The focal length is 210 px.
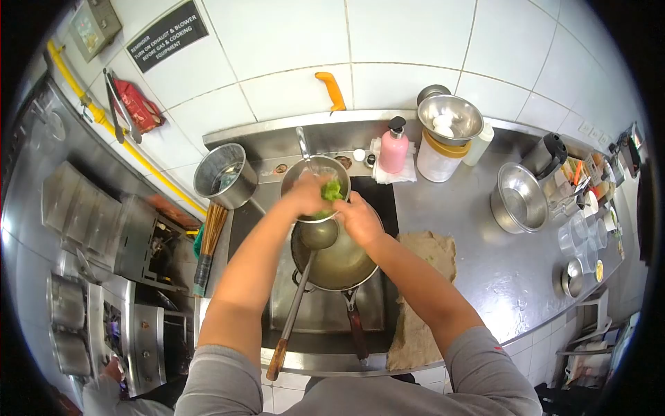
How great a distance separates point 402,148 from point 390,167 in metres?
0.08

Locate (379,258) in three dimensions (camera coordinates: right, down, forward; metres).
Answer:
(0.103, 0.094, 0.413)

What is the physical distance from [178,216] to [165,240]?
30.7 centimetres

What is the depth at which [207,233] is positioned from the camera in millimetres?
600

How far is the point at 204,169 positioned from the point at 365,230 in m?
0.58

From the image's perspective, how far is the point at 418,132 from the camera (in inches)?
22.92

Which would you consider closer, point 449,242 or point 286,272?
point 449,242

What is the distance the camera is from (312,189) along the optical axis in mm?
448

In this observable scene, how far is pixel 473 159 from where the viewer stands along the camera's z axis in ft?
1.96

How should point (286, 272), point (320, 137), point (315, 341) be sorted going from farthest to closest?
point (315, 341) > point (286, 272) > point (320, 137)

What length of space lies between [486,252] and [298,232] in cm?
59.8

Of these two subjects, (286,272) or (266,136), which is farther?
(286,272)

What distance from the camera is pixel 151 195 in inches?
40.74

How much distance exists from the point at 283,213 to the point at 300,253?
0.996ft

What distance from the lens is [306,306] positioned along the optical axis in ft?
2.80

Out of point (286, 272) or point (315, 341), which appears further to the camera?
point (315, 341)

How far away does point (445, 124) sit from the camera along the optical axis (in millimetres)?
470

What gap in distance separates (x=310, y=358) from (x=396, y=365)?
22.8cm

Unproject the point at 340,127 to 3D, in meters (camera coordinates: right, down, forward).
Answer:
(0.037, -0.249, 0.602)

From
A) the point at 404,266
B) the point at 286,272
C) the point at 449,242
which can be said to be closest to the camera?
the point at 404,266

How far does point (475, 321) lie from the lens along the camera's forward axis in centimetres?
25.7

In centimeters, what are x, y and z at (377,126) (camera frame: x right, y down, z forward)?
(14.5, -24.8, 58.3)

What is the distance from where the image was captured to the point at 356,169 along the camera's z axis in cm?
67.1
